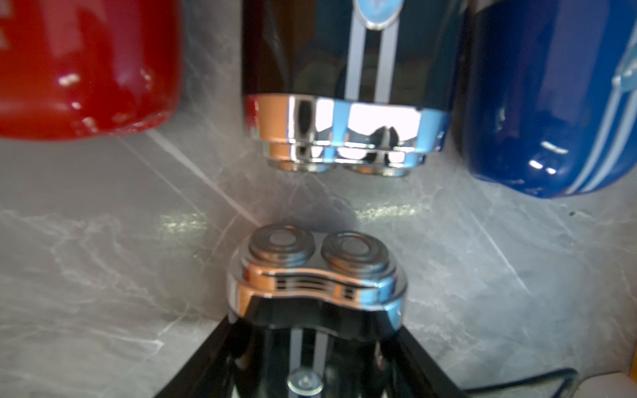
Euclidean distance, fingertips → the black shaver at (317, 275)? About 0.047 meters
